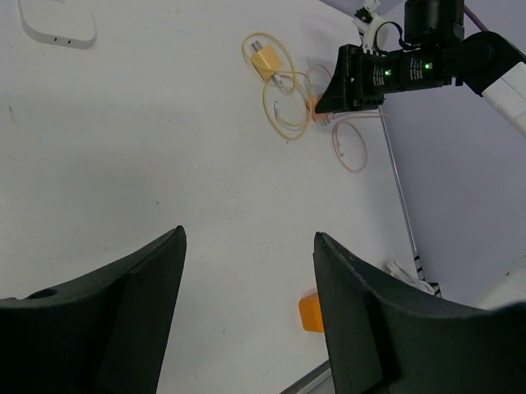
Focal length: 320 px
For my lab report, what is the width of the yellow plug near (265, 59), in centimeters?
About 4.3 centimetres.
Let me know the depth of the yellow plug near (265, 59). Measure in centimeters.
About 51.8 centimetres.
